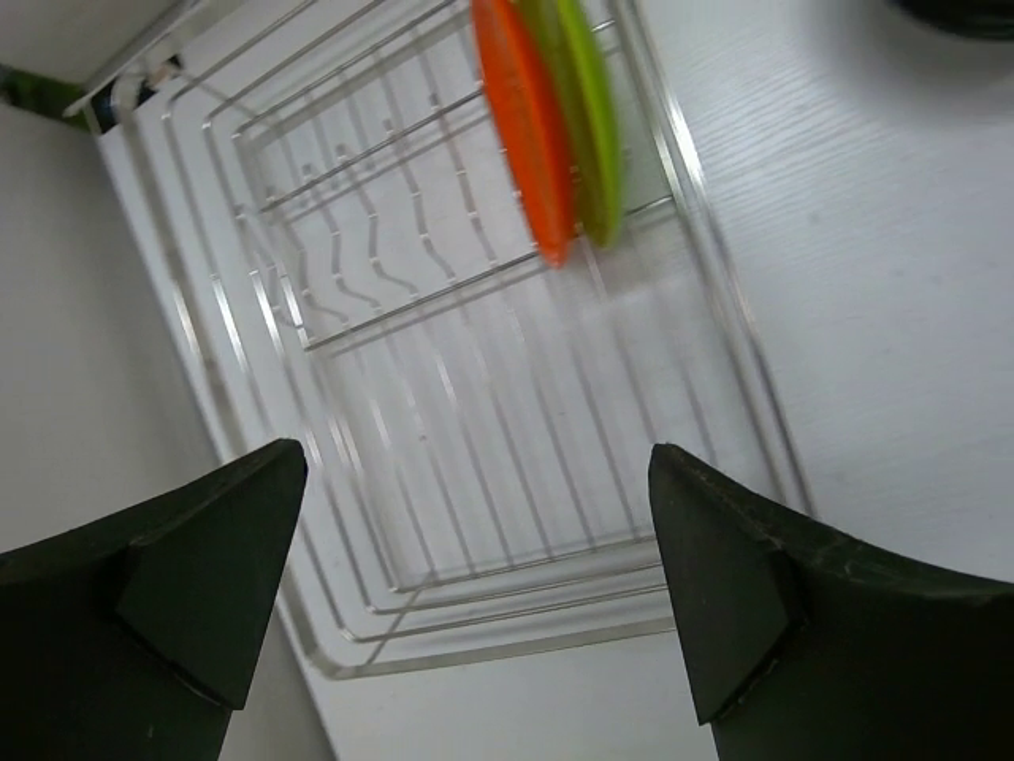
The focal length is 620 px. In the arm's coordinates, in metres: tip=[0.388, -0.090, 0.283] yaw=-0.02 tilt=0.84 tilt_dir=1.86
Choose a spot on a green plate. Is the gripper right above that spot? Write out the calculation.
Green plate: at (558, 24)
Where the gripper would land: (627, 375)
Error right in the image ≈ -0.011 m
Error up in the image ≈ 0.155 m
Image right, in the arm's axes = (cos(yaw), sin(yaw)) = (cos(-0.02), sin(-0.02)) = (1.000, -0.020)
Image up, in the arm's axes = (-sin(yaw), cos(yaw)) = (0.020, 1.000)
Move = error right × image right + error up × image up = -0.011 × (1.000, -0.020) + 0.155 × (0.020, 1.000) = (-0.008, 0.155) m
Goal = tip + move = (0.388, -0.090) + (-0.008, 0.155) = (0.380, 0.065) m
Distance to move = √((-0.008)² + 0.155²) = 0.155 m
Lined up (within 0.02 m)? 0.155 ≥ 0.02, so no
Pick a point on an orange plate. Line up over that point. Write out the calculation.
Orange plate: at (518, 86)
Where the gripper would land: (627, 375)
Error right in the image ≈ -0.029 m
Error up in the image ≈ 0.133 m
Image right, in the arm's axes = (cos(yaw), sin(yaw)) = (cos(-0.02), sin(-0.02)) = (1.000, -0.020)
Image up, in the arm's axes = (-sin(yaw), cos(yaw)) = (0.020, 1.000)
Move = error right × image right + error up × image up = -0.029 × (1.000, -0.020) + 0.133 × (0.020, 1.000) = (-0.026, 0.134) m
Goal = tip + move = (0.388, -0.090) + (-0.026, 0.134) = (0.362, 0.044) m
Distance to move = √((-0.026)² + 0.134²) = 0.136 m
Lined up before the move (within 0.02 m)? 0.136 ≥ 0.02, so no
